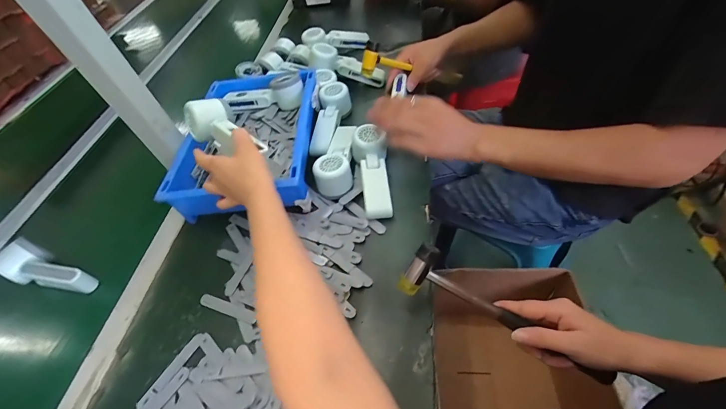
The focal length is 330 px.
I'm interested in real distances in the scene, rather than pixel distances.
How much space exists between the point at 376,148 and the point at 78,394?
509 mm

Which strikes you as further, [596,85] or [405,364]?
[596,85]

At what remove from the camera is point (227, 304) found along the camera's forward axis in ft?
1.467

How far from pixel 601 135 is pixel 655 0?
228mm

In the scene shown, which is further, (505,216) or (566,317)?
(505,216)

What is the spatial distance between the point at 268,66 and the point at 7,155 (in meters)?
0.788

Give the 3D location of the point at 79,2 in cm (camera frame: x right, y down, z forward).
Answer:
(-32.9, -23.5, 38.3)

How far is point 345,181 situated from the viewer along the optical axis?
1.699ft

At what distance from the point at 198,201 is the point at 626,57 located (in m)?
0.795

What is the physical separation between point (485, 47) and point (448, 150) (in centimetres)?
52.9

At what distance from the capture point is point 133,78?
457 millimetres

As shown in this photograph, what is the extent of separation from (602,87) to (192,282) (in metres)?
0.860

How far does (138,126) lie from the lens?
1.596ft

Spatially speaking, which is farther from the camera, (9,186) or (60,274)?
(9,186)

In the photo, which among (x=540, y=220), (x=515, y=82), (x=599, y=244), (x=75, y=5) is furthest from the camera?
(x=599, y=244)

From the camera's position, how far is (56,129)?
992mm

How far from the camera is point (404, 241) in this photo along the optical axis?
1.573 feet

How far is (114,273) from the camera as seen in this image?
96.1 cm

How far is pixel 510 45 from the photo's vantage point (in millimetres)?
851

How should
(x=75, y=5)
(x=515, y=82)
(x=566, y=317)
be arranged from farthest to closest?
(x=515, y=82) → (x=75, y=5) → (x=566, y=317)

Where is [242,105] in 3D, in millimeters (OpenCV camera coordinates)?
(-230, -189, 632)

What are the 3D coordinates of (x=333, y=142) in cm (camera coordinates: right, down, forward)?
(-5.4, -11.2, 59.7)

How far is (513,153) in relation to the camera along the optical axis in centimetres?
45.4
